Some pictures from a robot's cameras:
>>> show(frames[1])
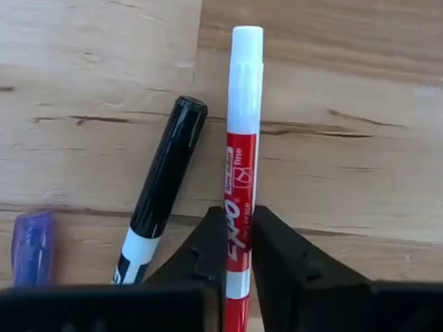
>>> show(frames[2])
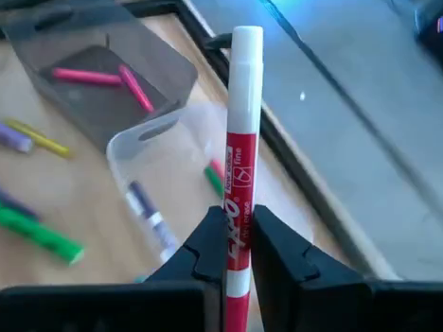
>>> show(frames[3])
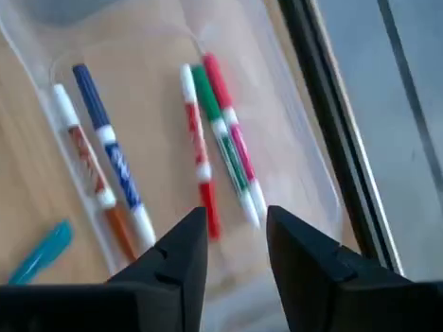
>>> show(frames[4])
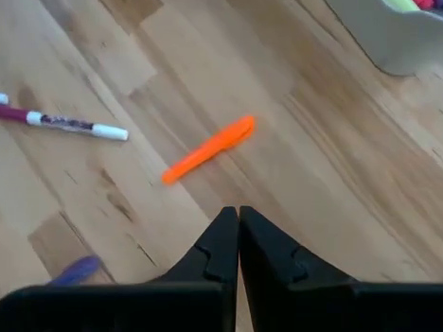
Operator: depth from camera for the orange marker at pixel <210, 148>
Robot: 24.6 centimeters
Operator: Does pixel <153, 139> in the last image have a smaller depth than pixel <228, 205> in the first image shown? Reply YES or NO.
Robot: NO
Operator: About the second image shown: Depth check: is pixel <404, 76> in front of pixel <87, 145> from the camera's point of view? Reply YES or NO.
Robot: NO
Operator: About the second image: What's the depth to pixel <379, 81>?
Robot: 199.1 centimeters
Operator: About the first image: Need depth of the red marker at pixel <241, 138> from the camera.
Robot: 8.5 centimeters
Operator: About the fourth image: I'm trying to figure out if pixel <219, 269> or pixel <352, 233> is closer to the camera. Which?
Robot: pixel <219, 269>
